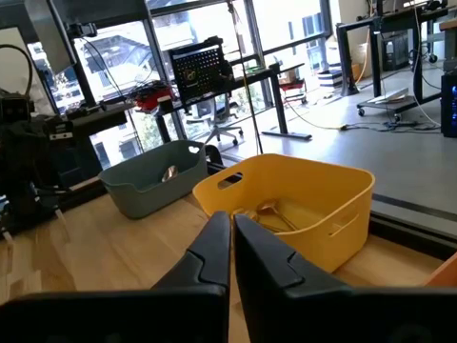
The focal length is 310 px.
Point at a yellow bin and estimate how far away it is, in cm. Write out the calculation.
Position in the image: (324, 190)
Edge pixels: (194, 194), (368, 224)
Apparent size = sqrt((368 - 194)**2 + (224 - 194)**2) = 177 px
True size ~ 21.8 cm
Depth = focal length * true size / apparent size = 310 * 21.8 / 177 = 38.2 cm
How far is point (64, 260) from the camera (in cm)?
50.0
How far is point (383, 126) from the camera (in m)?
2.988
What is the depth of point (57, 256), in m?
0.520
